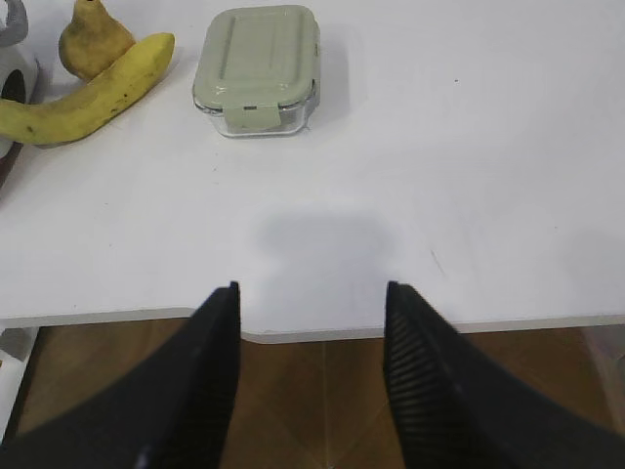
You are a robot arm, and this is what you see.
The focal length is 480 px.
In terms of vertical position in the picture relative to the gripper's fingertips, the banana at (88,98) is further up.
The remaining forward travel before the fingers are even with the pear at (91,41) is 395 millimetres.
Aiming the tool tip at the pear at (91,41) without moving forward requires 201 millimetres to the left and 35 millimetres up.
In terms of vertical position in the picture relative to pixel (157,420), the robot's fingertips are further up.
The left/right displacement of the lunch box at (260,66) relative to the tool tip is 35 millimetres to the left.
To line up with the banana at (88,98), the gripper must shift left.
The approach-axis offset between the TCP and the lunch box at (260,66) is 313 millimetres.
